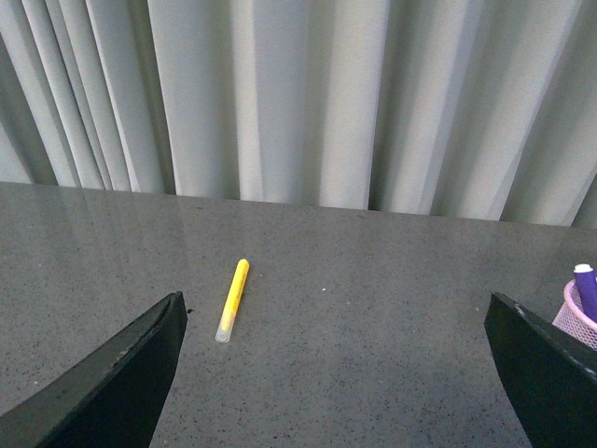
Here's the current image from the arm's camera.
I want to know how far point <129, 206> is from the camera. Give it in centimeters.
64.5 centimetres
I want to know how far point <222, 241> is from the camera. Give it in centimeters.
56.9 centimetres
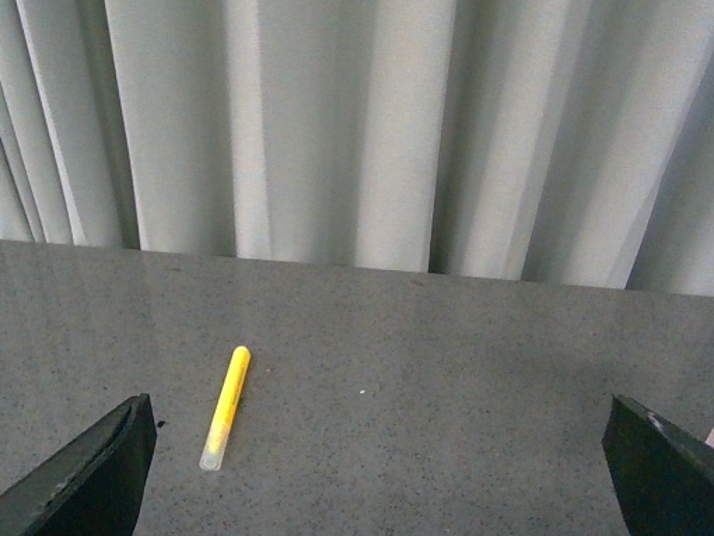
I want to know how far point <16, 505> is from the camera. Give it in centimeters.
6.5 centimetres
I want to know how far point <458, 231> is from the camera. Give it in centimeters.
68.2 centimetres
